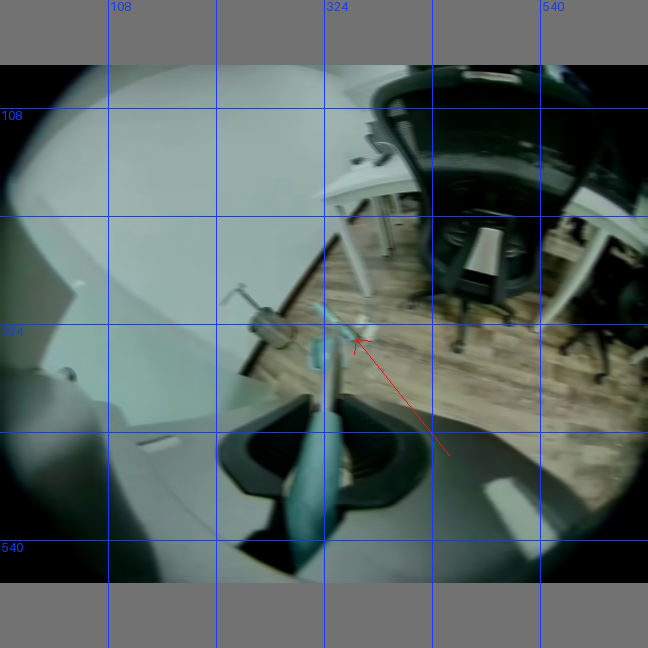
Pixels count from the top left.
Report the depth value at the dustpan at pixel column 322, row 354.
about 955 mm
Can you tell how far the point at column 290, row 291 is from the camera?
about 1393 mm
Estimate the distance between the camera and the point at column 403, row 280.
about 1033 mm
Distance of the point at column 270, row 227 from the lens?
about 1101 mm
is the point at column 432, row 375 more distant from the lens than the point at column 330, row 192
yes
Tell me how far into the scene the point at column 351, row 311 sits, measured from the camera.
about 1089 mm
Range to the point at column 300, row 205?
about 1258 mm
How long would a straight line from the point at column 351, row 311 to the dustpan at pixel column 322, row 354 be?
about 378 mm
